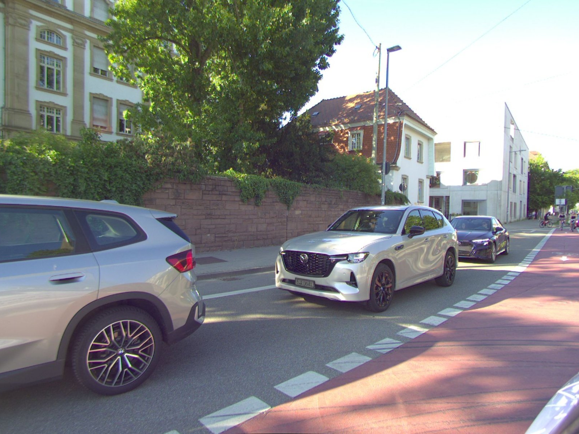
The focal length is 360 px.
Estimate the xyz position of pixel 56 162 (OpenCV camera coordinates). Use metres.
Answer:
(-5.64, -1.26, 8.54)

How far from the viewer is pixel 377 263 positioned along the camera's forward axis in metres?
5.39

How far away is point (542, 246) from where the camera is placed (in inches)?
611

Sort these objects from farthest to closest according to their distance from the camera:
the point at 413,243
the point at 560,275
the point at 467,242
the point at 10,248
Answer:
1. the point at 467,242
2. the point at 560,275
3. the point at 413,243
4. the point at 10,248

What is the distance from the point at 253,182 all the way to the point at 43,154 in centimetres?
635

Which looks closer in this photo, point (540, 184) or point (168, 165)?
point (168, 165)

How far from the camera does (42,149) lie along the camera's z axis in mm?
8754

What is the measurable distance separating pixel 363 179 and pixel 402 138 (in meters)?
7.86

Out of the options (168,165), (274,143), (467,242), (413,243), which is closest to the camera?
(413,243)

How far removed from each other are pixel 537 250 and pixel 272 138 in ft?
36.9

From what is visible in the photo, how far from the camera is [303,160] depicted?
18537mm

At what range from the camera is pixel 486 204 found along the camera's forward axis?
43.1 m

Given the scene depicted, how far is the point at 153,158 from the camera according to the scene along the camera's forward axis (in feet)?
33.4

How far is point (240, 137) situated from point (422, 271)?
10139 millimetres

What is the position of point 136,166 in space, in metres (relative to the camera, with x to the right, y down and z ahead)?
(-4.15, -1.32, 9.66)

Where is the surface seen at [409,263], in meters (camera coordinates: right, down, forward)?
(2.07, 0.78, 6.27)

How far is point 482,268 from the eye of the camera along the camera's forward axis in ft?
31.9

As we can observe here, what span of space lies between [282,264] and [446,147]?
169 feet

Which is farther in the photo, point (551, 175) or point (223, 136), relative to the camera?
point (551, 175)

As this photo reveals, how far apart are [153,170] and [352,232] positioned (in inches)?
251

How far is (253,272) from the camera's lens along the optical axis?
9195 millimetres

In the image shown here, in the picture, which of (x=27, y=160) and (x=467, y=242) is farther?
(x=467, y=242)

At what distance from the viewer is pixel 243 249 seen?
1208 cm
